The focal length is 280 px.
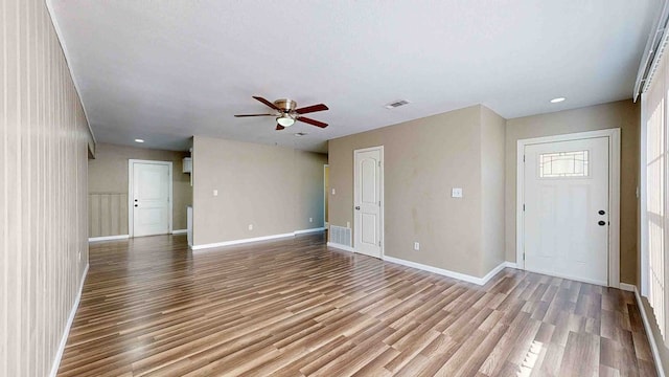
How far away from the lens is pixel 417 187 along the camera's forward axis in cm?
450

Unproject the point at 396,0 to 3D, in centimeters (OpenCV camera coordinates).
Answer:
(38, -116, 170)

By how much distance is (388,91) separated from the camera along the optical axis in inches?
127

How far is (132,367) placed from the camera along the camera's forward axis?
200 centimetres

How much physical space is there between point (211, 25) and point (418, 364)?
2.88m

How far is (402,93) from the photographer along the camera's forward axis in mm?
3305

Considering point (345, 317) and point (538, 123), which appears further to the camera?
point (538, 123)

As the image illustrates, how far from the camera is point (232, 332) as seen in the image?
249 centimetres

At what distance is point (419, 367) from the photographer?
2.03m

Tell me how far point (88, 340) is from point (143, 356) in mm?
654

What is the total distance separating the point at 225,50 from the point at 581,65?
3213 mm

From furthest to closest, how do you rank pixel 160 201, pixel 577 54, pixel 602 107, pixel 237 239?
pixel 160 201 → pixel 237 239 → pixel 602 107 → pixel 577 54

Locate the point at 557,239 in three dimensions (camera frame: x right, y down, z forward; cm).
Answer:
(325, 74, 401)

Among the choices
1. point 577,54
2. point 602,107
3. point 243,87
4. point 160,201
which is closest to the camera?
point 577,54

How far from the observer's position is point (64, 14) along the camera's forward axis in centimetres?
182

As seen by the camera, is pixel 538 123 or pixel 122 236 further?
pixel 122 236

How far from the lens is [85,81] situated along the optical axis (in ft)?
9.43

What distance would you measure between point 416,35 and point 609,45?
1.59 m

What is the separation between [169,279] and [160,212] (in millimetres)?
4703

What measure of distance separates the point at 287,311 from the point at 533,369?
214 cm

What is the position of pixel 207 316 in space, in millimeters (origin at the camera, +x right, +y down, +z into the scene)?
(-1280, 1290, 2775)

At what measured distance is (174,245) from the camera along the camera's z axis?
20.4ft

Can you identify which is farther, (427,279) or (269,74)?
(427,279)
